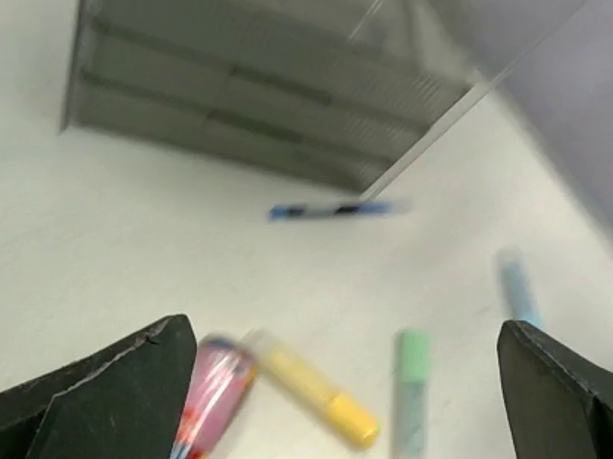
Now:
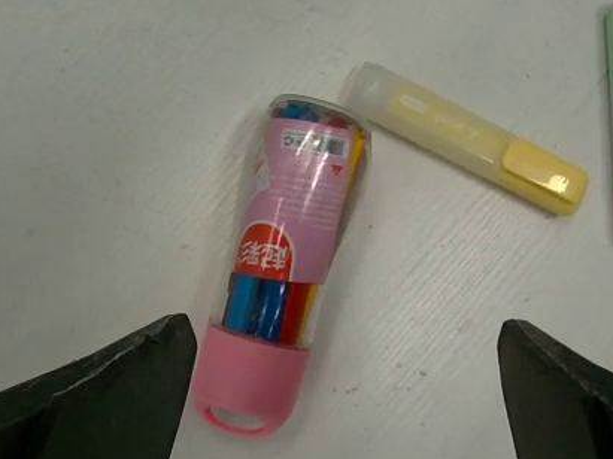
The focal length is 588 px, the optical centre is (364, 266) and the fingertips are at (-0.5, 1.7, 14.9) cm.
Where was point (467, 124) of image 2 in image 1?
[314, 378]
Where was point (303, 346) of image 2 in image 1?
out of view
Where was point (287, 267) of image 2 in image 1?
[194, 436]
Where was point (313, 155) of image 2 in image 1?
[226, 371]
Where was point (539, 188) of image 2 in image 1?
[351, 425]
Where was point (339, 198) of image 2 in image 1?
[232, 402]
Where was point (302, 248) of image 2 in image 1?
[204, 426]
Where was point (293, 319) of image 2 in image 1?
out of view
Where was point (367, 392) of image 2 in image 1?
out of view
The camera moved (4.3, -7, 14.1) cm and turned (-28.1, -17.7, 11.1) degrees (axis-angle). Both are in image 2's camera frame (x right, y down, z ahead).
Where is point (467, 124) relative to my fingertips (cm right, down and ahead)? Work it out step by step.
Same point in image 1: (314, 378)
Lens distortion: small
Corrected for the turn = (314, 378) rotated by (28.1, 17.7, -11.1) degrees = (496, 70)
Parallax in y = 70 - 124 = -54 px
Pixels from centre = 70 - 266 = -196 px
Depth = (focal length * move down - pixels from centre * move ahead) / parallax = (588 * (-7) - (-196) * 14.1) / (-54) = (-4116 - (-2763.6)) / (-54) = -1352.4 / (-54) = 25.0 cm
Right of the camera = (x - centre x) * depth / focal length = (467 - 364) * 25.0 / 588 = 4.4 cm
Down from the camera = (y - centre y) * depth / focal length = (124 - 266) * 25.0 / 588 = -6.0 cm
From the fingertips = (right, down, depth) - fingertips = (4.4, -6.0, 25.0) - (-0.5, 1.7, 14.9) = (4.9, -7.7, 10.1) cm
Would closing now pinch that exact spot? no
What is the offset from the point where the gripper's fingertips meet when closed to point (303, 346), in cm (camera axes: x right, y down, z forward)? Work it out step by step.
Same point in image 1: out of view, so can't triangulate
Depth ≈ 23.2 cm
Right of the camera = (x - centre x) * depth / focal length = (303 - 364) * 23.2 / 588 = -2.4 cm
Down from the camera = (y - centre y) * depth / focal length = (346 - 266) * 23.2 / 588 = 3.2 cm
From the fingertips = (right, down, depth) - fingertips = (-2.4, 3.2, 23.2) - (-0.5, 1.7, 14.9) = (-1.9, 1.5, 8.3) cm
Would closing now pinch that exact spot? no
